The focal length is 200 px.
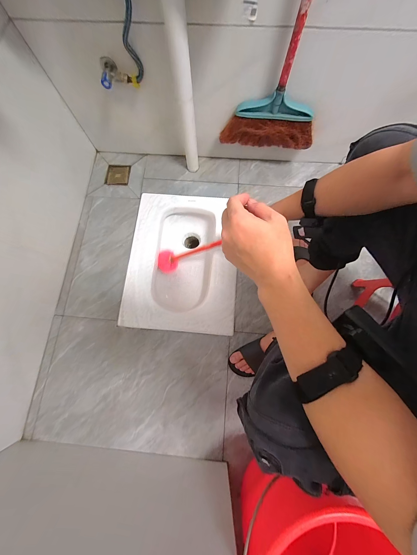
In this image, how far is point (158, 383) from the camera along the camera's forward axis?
64.8 cm

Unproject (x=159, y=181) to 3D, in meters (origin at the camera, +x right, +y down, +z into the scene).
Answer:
(-0.203, -0.401, 0.838)

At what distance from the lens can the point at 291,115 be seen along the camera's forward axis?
0.64 metres

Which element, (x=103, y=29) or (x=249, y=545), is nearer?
(x=249, y=545)

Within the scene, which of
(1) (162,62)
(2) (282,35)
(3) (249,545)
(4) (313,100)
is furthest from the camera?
(4) (313,100)

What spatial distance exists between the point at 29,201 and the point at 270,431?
0.94 metres

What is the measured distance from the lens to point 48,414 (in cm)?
62.7

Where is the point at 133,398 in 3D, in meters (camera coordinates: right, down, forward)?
(-0.240, 0.387, 0.640)

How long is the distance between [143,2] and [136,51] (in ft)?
0.35

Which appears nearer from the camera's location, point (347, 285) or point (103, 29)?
point (103, 29)

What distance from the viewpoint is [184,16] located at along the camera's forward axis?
432 mm

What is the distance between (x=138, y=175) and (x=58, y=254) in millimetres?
448

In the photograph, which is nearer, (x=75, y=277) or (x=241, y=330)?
(x=241, y=330)

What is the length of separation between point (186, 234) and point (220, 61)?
569 millimetres

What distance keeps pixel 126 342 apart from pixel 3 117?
747 mm

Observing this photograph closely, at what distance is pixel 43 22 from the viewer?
0.51 m

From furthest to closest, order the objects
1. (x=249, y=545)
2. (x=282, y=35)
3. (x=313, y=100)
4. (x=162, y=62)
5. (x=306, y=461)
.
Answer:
(x=313, y=100), (x=162, y=62), (x=282, y=35), (x=249, y=545), (x=306, y=461)

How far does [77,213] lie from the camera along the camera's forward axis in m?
0.80

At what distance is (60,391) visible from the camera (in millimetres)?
640

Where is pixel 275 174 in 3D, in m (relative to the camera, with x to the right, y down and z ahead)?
(0.278, -0.429, 0.840)

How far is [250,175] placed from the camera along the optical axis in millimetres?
837

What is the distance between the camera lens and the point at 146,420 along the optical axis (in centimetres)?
62.2

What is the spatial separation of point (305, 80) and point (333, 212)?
1.698ft
